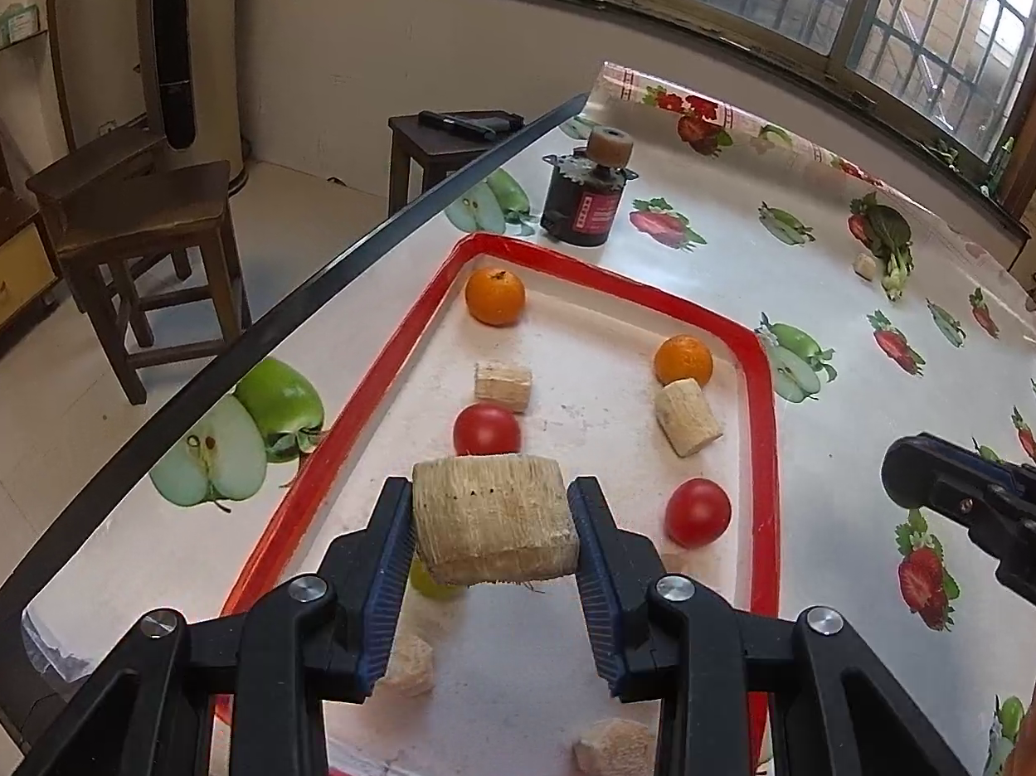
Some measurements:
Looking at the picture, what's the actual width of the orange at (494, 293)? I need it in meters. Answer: 0.034
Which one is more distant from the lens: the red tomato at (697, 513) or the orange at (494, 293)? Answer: orange
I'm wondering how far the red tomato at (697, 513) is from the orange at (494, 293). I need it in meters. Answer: 0.160
